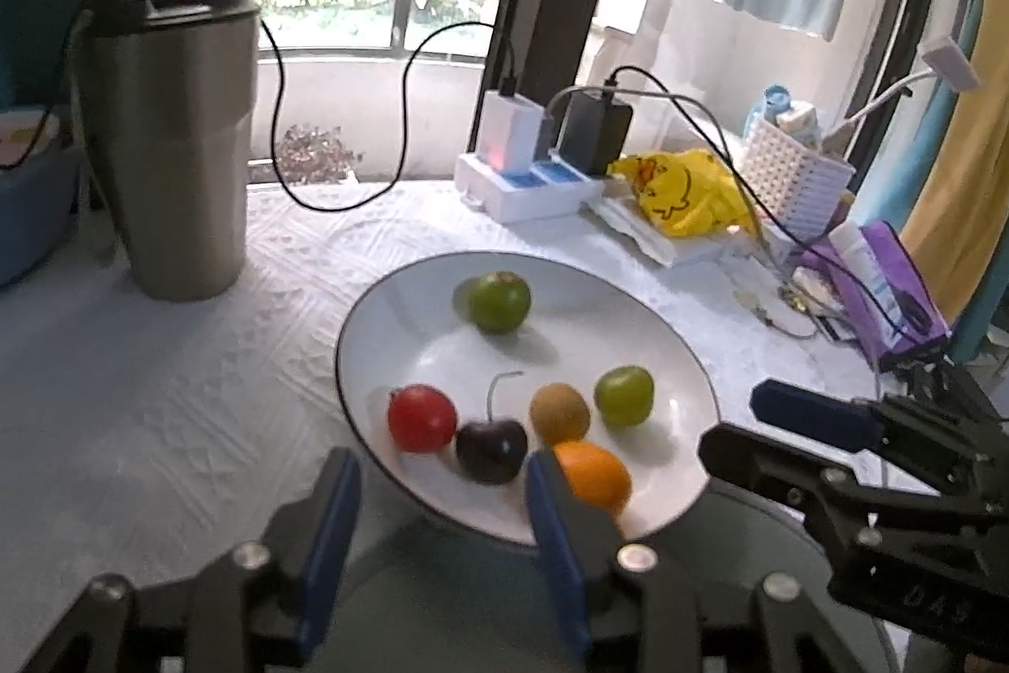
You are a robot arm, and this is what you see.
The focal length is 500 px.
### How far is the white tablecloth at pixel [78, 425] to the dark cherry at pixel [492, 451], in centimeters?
18.2

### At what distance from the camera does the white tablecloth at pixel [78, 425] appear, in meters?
0.179

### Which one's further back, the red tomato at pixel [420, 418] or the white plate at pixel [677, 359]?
white plate

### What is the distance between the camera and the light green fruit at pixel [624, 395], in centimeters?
20.8

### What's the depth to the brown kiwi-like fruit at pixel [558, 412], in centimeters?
20.2

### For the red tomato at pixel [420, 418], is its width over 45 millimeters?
No.

